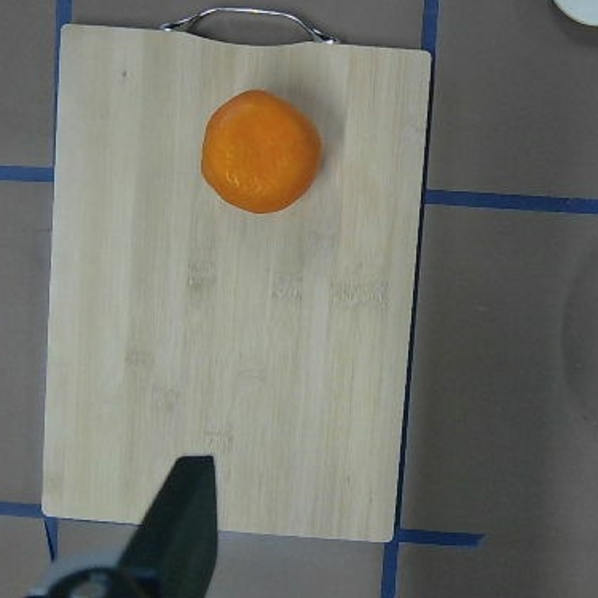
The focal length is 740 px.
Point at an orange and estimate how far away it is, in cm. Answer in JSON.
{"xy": [262, 144], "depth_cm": 42.7}
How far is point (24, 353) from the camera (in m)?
0.512
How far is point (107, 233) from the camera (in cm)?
49.7
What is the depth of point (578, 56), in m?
0.490
